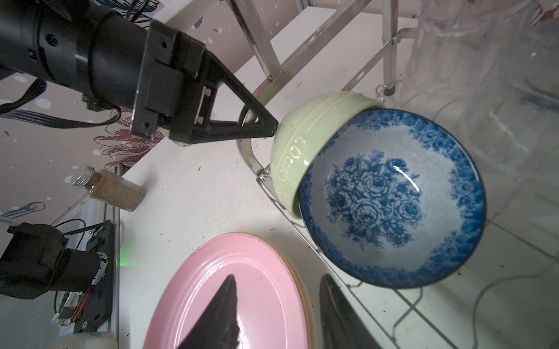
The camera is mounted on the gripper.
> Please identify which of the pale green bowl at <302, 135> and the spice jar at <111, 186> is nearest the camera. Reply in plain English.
Of the spice jar at <111, 186> and the pale green bowl at <302, 135>, the one nearer the lens is the pale green bowl.
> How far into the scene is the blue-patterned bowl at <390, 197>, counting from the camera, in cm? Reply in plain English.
The blue-patterned bowl at <390, 197> has a depth from the camera of 16 cm.
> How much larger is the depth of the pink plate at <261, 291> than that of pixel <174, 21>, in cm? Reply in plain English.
How much farther the pink plate at <261, 291> is than pixel <174, 21> from the camera: 9 cm.
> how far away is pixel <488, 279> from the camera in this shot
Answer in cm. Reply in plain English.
The camera sees pixel <488, 279> at a depth of 17 cm.
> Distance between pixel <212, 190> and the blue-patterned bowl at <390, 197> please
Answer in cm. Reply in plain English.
A string stretched from pixel <212, 190> to the blue-patterned bowl at <390, 197> would measure 30 cm.
